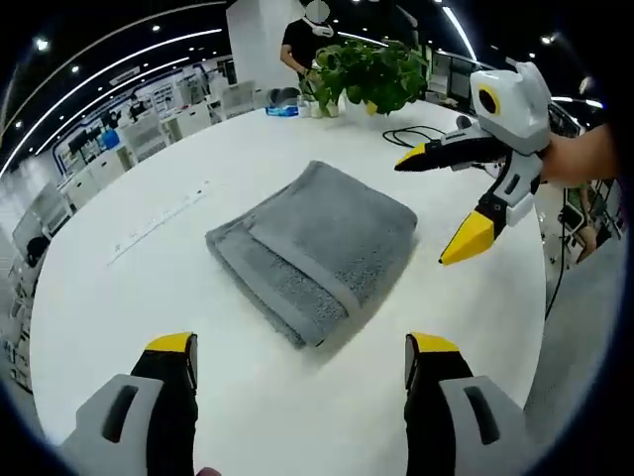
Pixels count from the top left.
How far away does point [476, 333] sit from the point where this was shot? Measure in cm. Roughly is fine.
About 15 centimeters.

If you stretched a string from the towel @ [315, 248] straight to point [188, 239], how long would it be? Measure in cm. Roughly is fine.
20 centimeters

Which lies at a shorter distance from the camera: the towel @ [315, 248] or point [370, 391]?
Point [370, 391] is closer to the camera.

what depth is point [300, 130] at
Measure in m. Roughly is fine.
Roughly 0.56 meters.

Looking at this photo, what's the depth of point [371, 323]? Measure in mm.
Maybe 176 millimeters.

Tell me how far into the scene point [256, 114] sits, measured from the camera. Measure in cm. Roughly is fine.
I'd estimate 81 centimeters.

